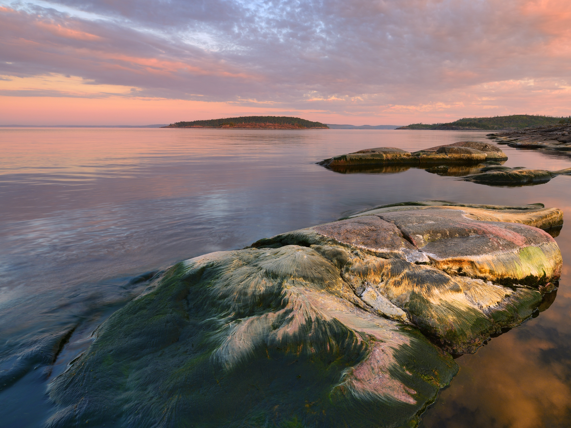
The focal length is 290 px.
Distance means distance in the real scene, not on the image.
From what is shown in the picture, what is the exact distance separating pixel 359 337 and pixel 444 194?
10506mm

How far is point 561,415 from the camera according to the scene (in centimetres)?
226

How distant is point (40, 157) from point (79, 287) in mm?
23308

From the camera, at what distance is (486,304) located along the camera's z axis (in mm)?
3497

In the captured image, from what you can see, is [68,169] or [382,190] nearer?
[382,190]

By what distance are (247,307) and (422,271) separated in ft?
7.27

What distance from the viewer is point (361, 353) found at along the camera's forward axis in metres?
2.60

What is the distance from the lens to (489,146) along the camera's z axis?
20.7m

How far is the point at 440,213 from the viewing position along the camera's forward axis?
5385mm

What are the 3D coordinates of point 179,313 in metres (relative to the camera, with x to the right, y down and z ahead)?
(-1.21, 1.14, 3.36)

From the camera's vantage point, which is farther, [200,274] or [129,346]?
[200,274]

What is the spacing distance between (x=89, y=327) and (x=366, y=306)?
3460mm

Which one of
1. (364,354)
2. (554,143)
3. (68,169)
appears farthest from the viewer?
(554,143)

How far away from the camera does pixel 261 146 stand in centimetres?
3686

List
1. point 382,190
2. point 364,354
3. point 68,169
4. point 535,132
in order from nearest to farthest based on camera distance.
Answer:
point 364,354
point 382,190
point 68,169
point 535,132

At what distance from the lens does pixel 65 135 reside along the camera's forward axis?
64.2 m

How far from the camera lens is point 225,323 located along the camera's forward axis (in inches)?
121

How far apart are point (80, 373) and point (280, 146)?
34.4 metres

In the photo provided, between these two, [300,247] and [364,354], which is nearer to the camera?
[364,354]

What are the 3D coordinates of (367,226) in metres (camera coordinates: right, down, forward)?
(1.35, 0.20, 4.68)

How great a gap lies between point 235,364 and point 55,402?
1.54 meters

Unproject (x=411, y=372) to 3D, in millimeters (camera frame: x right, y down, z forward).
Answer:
(1145, 1433, 2598)

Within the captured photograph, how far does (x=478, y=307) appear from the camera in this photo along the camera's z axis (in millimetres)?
3433
